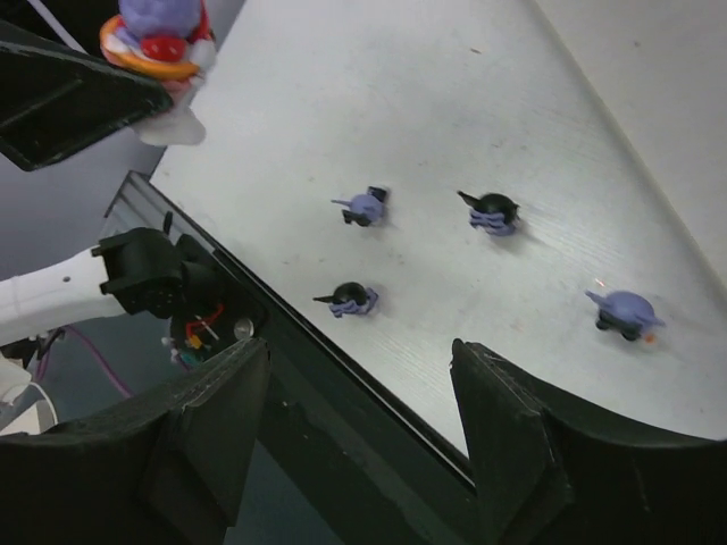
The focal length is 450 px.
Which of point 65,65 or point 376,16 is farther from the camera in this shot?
point 376,16

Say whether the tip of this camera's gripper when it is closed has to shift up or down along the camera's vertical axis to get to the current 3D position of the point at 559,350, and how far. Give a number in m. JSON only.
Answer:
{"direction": "down", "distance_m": 0.050}

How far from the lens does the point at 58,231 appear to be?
2.306ft

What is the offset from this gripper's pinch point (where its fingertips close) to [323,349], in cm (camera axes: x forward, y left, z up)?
(35.3, 4.0, -6.9)

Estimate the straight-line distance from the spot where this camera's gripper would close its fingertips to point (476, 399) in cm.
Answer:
4.8

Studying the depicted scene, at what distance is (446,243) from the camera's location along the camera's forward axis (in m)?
0.45

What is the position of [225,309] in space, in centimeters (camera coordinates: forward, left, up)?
(57.2, 17.4, -4.9)

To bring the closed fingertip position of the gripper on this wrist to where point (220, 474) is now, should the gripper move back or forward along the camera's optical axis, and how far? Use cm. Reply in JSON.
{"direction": "back", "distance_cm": 5.0}

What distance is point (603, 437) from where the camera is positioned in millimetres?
67

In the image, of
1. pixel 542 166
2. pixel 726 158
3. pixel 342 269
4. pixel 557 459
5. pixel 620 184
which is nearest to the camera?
pixel 557 459

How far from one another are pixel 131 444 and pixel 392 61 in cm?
53.7

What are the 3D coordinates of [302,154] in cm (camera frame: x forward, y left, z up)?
(56.4, 7.4, 14.6)

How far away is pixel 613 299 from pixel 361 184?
288 mm

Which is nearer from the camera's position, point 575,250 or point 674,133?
point 674,133

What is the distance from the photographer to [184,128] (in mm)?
227

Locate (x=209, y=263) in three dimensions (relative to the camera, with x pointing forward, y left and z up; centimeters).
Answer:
(59.5, 20.2, 0.9)

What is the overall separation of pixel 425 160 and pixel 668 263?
244 mm

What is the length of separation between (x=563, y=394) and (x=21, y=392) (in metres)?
0.95

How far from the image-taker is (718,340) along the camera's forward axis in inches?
13.11

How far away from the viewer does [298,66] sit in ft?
1.95

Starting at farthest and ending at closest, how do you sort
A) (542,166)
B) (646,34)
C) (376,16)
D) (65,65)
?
(376,16) > (542,166) > (646,34) > (65,65)

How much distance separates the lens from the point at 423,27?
50.8 cm

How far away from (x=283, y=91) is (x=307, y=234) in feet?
0.69

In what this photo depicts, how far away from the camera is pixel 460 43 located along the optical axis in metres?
0.48

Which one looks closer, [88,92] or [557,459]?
[557,459]

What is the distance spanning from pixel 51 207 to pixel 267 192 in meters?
0.36

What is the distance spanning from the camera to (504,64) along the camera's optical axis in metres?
0.45
